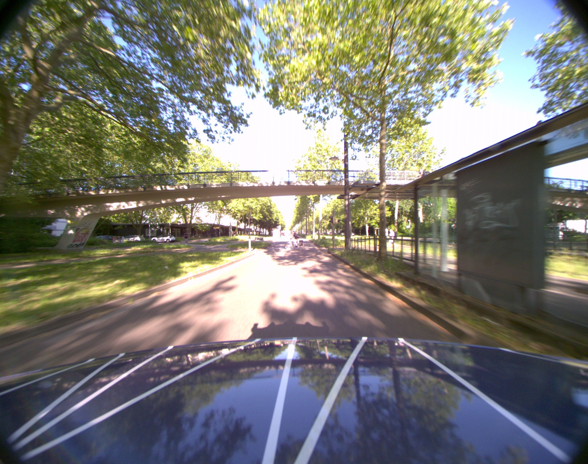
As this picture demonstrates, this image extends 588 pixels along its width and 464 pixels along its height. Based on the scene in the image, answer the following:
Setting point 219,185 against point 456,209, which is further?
point 219,185

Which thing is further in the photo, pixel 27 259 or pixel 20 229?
pixel 20 229

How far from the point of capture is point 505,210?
9.53 ft

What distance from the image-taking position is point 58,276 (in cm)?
764

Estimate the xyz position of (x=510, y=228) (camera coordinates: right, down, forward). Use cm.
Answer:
(296, -8, 284)

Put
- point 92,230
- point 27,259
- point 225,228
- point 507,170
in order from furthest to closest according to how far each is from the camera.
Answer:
point 225,228 → point 92,230 → point 27,259 → point 507,170

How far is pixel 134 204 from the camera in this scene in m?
17.2

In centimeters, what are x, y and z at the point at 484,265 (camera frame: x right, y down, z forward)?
(295, 48, 322)

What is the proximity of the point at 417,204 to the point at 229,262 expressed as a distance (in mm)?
9103

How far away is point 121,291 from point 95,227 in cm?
1841

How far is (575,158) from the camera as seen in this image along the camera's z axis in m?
3.22

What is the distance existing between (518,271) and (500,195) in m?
1.07

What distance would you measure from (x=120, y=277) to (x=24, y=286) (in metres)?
2.19

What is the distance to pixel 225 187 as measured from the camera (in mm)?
16523

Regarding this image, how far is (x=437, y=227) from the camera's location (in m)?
4.40

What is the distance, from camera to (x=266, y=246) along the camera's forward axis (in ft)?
73.5

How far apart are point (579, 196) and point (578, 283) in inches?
960

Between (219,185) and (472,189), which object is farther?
(219,185)

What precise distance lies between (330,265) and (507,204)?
7556 millimetres

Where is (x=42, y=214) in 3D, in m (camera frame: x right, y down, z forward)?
(-20.38, -1.59, 16.63)

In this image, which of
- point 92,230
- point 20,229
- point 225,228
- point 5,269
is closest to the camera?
point 5,269

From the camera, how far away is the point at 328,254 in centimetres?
1491

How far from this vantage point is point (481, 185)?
3.29 meters
